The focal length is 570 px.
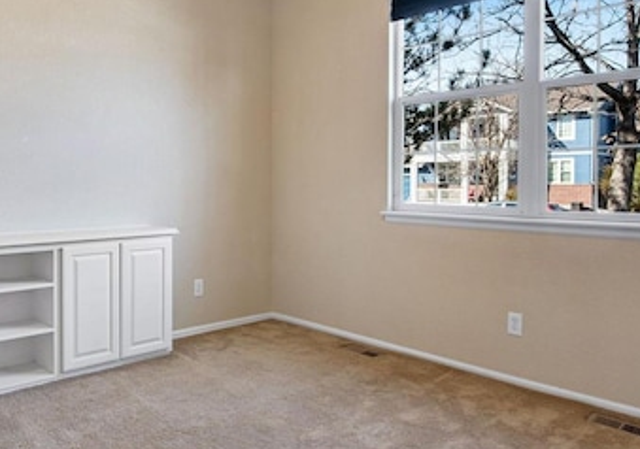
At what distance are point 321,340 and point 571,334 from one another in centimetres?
156

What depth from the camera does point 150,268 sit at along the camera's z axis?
11.1ft

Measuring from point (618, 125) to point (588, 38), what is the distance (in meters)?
0.48

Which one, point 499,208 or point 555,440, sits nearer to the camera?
point 555,440

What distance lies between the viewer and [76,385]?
117 inches

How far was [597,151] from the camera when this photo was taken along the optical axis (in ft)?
10.0

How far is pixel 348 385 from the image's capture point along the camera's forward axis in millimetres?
3149

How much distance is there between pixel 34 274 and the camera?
10.1 feet

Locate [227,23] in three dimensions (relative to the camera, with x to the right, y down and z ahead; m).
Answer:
(-0.69, -1.49, 4.15)

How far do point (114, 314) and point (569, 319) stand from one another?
244cm

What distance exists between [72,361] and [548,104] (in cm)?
292

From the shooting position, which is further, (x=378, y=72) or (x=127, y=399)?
(x=378, y=72)

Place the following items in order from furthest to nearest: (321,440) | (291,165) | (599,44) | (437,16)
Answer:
(291,165) > (437,16) > (599,44) > (321,440)

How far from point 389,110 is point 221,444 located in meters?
2.33

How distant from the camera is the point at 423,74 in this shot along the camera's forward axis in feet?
12.2

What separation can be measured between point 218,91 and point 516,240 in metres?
2.26

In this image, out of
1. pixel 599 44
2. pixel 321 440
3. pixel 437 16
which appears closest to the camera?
pixel 321 440

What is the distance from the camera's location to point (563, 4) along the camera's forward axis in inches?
123

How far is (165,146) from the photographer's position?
12.5 ft

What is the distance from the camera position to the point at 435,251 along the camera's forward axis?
358 centimetres

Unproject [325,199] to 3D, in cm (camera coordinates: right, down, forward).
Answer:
(2, -19, 417)

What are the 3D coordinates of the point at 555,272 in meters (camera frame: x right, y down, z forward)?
(1.19, 0.24, 3.12)

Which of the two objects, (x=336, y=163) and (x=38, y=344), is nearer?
(x=38, y=344)
